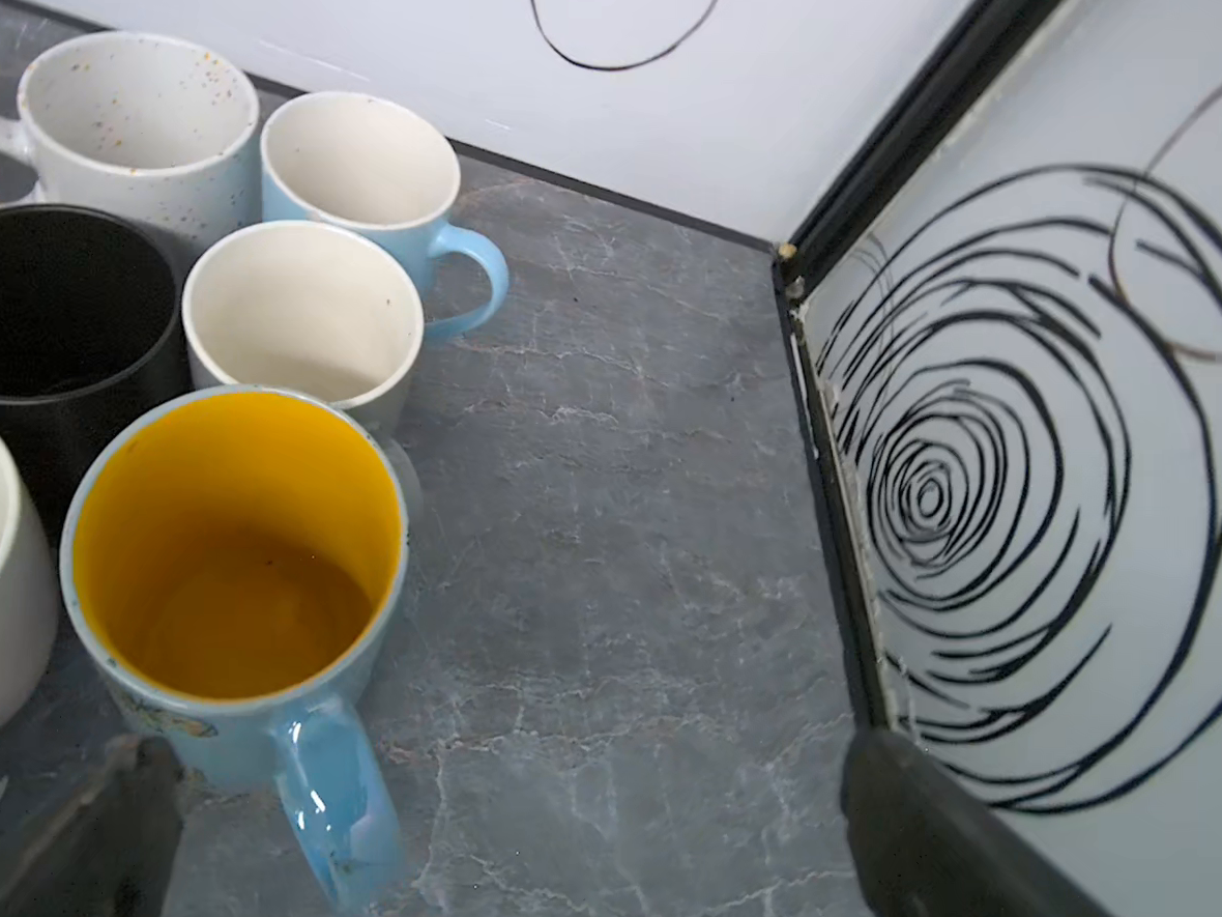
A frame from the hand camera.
Question: Longest visible extent of the handle located at 331,782? Round it. Tell me briefly.
Answer: Maybe 5 centimeters.

Question: Teleop here, how wide is the handle located at 331,782 so I can set the jaws? Round it. Tell me briefly.
Answer: The handle located at 331,782: about 2 centimeters.

